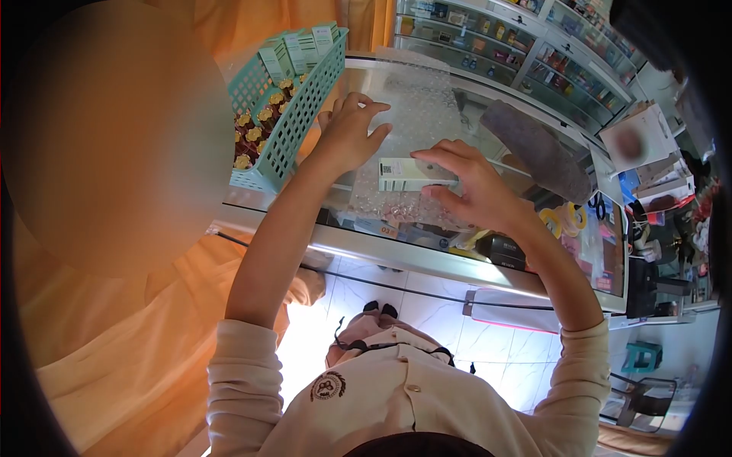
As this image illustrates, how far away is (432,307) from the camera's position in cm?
126.3

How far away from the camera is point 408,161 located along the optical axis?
258mm

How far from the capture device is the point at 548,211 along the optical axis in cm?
45.1

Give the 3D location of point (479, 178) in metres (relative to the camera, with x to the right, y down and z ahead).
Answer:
(0.110, -0.070, 0.212)

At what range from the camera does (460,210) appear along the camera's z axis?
239mm

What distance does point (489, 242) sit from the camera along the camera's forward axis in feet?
1.39

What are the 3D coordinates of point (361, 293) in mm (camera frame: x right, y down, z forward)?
(-54, 252, 1269)

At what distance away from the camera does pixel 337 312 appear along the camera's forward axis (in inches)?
48.56

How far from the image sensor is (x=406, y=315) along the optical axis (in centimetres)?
124.9

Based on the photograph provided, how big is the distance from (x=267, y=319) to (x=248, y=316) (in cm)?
2.4

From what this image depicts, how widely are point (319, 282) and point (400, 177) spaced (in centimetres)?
102.8

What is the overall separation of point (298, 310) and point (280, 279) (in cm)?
95.6

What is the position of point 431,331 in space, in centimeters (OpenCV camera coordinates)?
(34.3, 47.3, 122.8)

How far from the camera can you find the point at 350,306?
1.24 m

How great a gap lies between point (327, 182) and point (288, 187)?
43 millimetres

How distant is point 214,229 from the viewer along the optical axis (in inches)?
11.78
